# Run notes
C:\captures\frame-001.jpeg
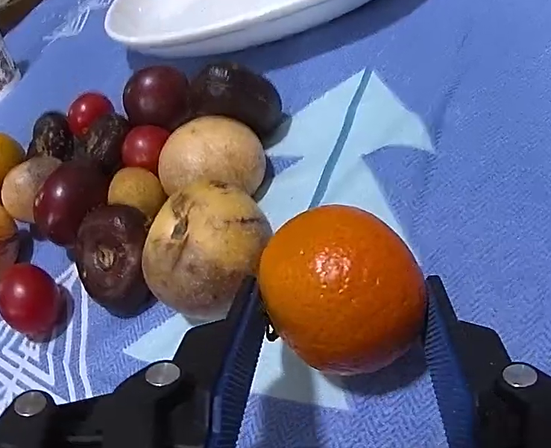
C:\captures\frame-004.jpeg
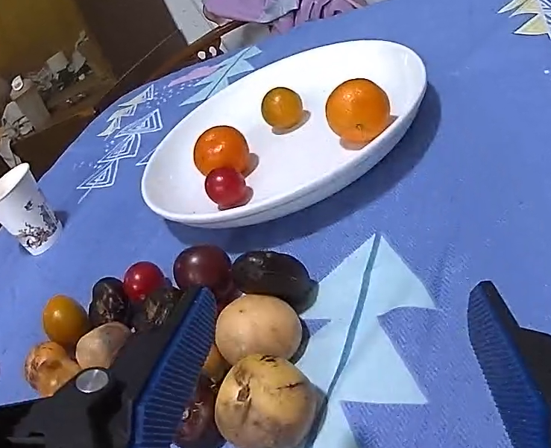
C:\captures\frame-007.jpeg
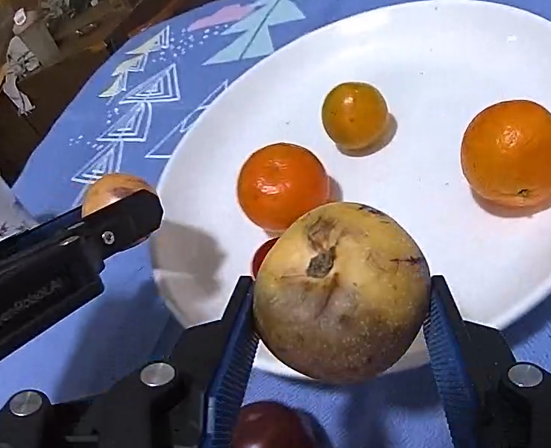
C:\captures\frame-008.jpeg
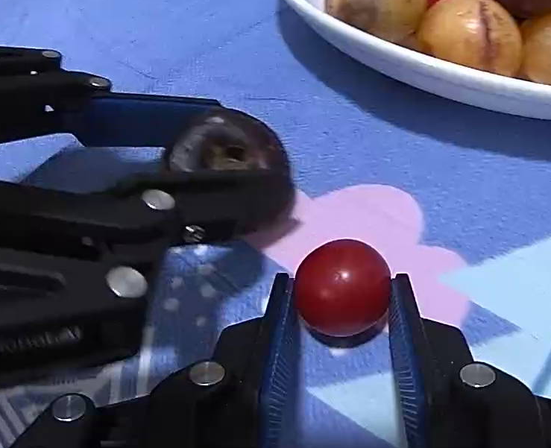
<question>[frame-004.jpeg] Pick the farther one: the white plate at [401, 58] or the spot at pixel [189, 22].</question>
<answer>the spot at pixel [189, 22]</answer>
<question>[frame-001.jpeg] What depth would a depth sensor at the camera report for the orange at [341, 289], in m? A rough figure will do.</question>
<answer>0.10 metres</answer>
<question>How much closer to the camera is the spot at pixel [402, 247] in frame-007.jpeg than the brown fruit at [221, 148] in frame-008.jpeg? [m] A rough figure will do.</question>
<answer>0.04 metres</answer>
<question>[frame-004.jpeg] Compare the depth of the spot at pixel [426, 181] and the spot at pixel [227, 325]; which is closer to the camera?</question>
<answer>the spot at pixel [227, 325]</answer>
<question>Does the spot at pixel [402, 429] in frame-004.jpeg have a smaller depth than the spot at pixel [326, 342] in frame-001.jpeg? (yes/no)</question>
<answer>no</answer>
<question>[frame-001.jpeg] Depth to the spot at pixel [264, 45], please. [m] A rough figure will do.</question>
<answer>0.26 metres</answer>
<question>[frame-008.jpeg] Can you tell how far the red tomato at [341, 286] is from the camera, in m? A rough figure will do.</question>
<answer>0.12 metres</answer>
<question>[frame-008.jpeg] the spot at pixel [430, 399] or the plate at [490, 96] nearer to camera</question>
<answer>the spot at pixel [430, 399]</answer>
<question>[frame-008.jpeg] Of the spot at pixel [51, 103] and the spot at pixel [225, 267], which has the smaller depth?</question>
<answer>the spot at pixel [51, 103]</answer>
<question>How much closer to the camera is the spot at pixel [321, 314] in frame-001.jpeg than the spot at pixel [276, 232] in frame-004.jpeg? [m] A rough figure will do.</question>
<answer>0.22 metres</answer>
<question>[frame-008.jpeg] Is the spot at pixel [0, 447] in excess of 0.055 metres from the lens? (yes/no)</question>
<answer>yes</answer>
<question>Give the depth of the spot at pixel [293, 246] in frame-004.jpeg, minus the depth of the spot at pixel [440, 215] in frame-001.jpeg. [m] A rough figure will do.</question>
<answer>0.14 metres</answer>
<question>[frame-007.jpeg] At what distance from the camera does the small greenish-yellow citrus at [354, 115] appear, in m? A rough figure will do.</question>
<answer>0.24 metres</answer>
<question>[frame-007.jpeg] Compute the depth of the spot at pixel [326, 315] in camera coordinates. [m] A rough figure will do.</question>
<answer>0.10 metres</answer>
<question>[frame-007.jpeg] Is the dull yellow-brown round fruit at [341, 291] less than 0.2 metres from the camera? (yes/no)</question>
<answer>yes</answer>
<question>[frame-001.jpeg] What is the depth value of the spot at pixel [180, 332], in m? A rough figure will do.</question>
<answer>0.17 metres</answer>
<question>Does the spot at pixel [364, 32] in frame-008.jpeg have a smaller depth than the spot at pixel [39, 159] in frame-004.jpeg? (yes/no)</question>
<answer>yes</answer>
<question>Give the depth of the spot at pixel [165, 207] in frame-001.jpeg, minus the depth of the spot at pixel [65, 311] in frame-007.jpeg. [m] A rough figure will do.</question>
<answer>0.03 metres</answer>
